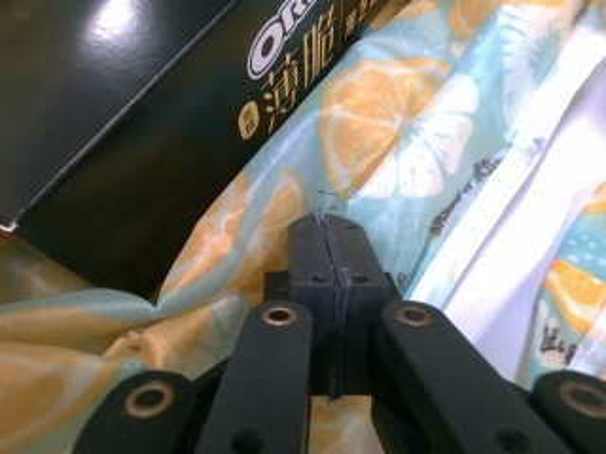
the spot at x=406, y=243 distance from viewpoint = 10.0 cm
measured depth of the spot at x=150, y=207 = 9.1 cm
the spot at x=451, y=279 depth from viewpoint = 10.3 cm
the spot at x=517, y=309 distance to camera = 10.4 cm
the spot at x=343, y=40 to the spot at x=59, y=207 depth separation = 6.2 cm
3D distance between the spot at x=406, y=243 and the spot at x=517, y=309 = 3.3 cm
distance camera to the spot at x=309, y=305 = 7.9 cm
